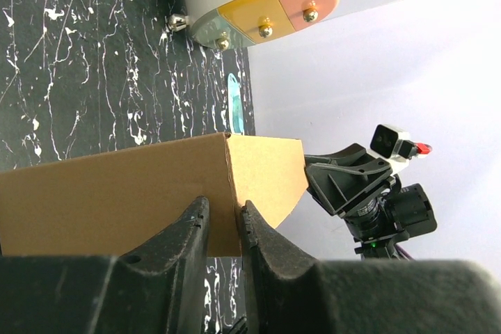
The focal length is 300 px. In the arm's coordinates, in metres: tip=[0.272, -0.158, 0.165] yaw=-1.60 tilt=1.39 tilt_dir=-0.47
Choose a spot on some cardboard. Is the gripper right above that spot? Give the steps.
Cardboard: pixel (85, 205)
Spot straight below the gripper: (176, 207)
Gap right in the picture ≈ -0.007 m
Gap up in the picture ≈ 0.003 m
Picture right, in the arm's axes = (cos(yaw), sin(yaw)) = (cos(-1.60), sin(-1.60)) = (-0.029, -1.000)
Picture up, in the arm's axes = (-sin(yaw), cos(yaw)) = (1.000, -0.029)
Move = gap right · picture right + gap up · picture up = -0.007 · (-0.029, -1.000) + 0.003 · (1.000, -0.029) = (0.003, 0.007) m
New position = tip + move = (0.272, -0.158) + (0.003, 0.007) = (0.275, -0.151) m
Distance to move = √(0.003² + 0.007²) = 0.008 m
Lined up (within 0.02 m)? 0.008 < 0.02, so yes
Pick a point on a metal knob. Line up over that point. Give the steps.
Metal knob: pixel (308, 17)
Spot straight below the gripper: (176, 207)
Gap right in the picture ≈ 0.288 m
Gap up in the picture ≈ 0.322 m
Picture right, in the arm's axes = (cos(yaw), sin(yaw)) = (cos(-1.60), sin(-1.60)) = (-0.029, -1.000)
Picture up, in the arm's axes = (-sin(yaw), cos(yaw)) = (1.000, -0.029)
Move = gap right · picture right + gap up · picture up = 0.288 · (-0.029, -1.000) + 0.322 · (1.000, -0.029) = (0.314, -0.297) m
New position = tip + move = (0.272, -0.158) + (0.314, -0.297) = (0.586, -0.455) m
Distance to move = √(0.314² + (-0.297)²) = 0.432 m
Lined up before moving (within 0.02 m)? 0.432 ≥ 0.02, so no
